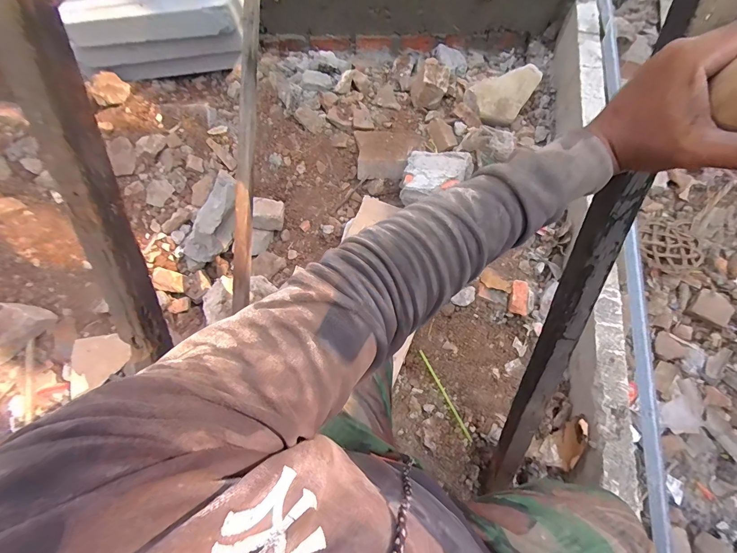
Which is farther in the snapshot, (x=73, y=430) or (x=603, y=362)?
(x=603, y=362)

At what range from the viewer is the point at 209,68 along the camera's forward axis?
1404 millimetres

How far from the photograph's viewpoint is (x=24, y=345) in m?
0.901

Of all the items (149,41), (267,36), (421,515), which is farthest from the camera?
(267,36)

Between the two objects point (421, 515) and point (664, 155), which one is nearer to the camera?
point (664, 155)

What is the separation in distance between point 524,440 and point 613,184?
0.501m

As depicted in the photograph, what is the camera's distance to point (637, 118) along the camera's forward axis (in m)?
0.287

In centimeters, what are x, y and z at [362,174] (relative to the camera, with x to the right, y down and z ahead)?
(-1.8, -33.3, 111.9)

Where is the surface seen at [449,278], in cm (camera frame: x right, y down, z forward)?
(7.4, 0.2, 31.5)

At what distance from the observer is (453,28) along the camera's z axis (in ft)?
4.615

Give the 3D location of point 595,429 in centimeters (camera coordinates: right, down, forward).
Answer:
(51.1, 34.4, 76.9)

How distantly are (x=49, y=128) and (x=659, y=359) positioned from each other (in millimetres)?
1601

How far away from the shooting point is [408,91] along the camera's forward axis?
133.1 cm

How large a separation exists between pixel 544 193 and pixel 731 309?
4.631ft

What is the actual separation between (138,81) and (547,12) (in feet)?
5.255

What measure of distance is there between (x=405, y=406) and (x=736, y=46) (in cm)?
81.7

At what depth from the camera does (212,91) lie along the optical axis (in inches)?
52.60

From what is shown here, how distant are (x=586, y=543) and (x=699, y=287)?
1.187 m

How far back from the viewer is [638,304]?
3.526 ft

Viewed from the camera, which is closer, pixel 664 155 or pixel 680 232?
pixel 664 155

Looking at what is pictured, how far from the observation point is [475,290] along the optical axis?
95.6 centimetres

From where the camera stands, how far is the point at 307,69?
4.352 ft

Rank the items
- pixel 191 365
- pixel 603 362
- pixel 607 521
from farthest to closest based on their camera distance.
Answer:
1. pixel 603 362
2. pixel 607 521
3. pixel 191 365
